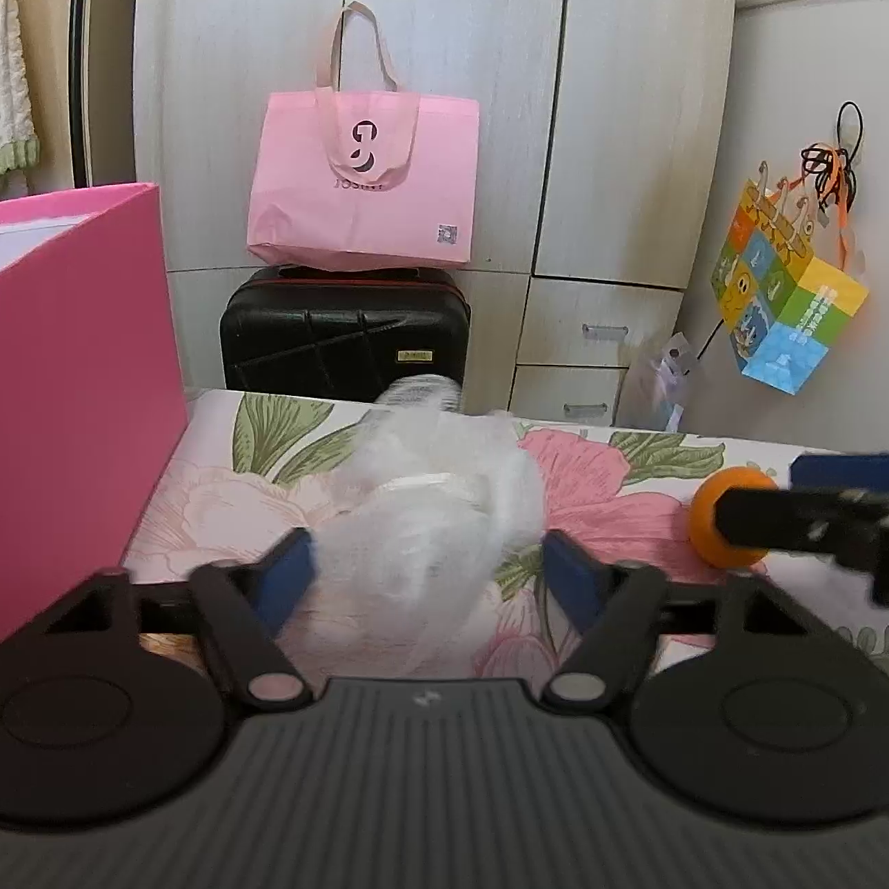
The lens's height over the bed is 5.5 inches.
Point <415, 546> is 1.7 inches above the bed.
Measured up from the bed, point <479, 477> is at 2.0 inches.
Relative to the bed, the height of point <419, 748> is 3.3 inches.
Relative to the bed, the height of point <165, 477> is 0.0 inches.
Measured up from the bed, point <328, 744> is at 3.2 inches.
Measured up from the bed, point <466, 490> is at 2.0 inches.
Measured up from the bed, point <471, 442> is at 2.1 inches.
